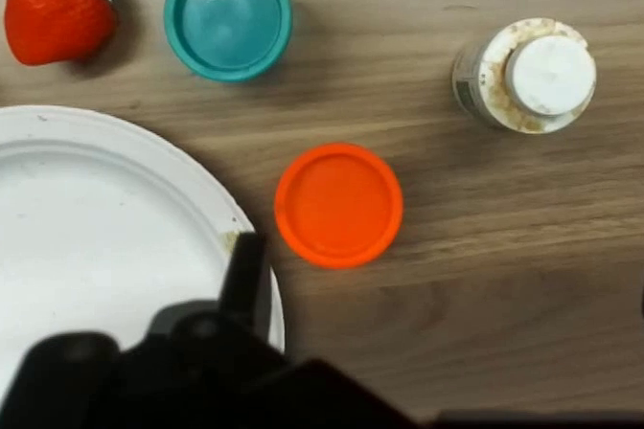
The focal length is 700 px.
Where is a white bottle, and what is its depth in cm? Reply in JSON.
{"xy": [523, 73], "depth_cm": 23.1}
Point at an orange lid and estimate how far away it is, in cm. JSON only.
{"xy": [340, 192], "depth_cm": 28.2}
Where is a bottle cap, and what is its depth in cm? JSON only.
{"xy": [225, 4], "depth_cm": 28.0}
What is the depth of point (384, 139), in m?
0.332
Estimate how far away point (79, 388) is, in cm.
9.9
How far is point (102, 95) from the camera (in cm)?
33.7
